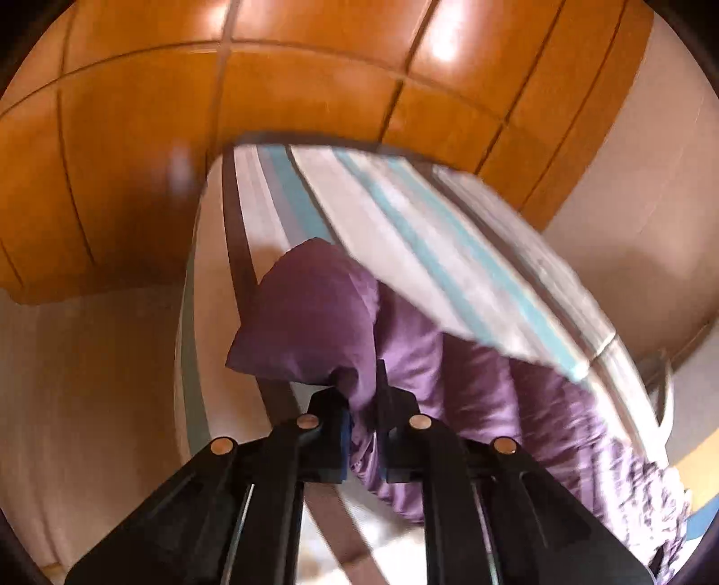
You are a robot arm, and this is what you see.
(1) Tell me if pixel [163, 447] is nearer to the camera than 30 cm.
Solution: No
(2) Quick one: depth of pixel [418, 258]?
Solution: 26.6 cm.
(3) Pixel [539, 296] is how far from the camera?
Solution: 29.1 cm, roughly.
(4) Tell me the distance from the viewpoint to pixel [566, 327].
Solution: It's roughly 26.9 cm from the lens.
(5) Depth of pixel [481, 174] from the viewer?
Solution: About 80.6 cm from the camera.
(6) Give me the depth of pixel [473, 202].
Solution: I'd estimate 42.0 cm.
